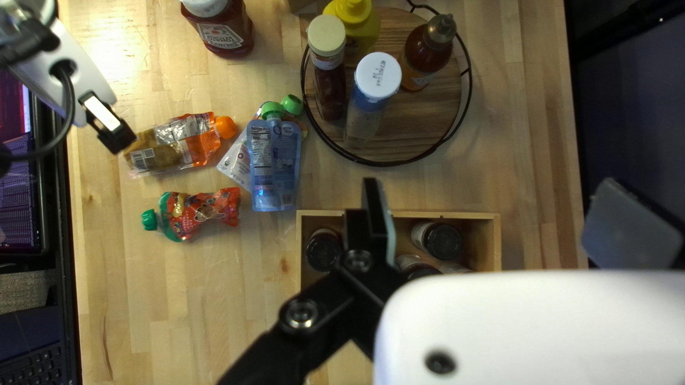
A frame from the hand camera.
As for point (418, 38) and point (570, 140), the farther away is point (570, 140).
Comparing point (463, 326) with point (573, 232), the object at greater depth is point (573, 232).
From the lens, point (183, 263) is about 55.1 centimeters away.
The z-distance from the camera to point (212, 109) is 55.7 centimeters.
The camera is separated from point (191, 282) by 55.0 centimeters.
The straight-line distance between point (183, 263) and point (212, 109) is 23.2 centimeters.
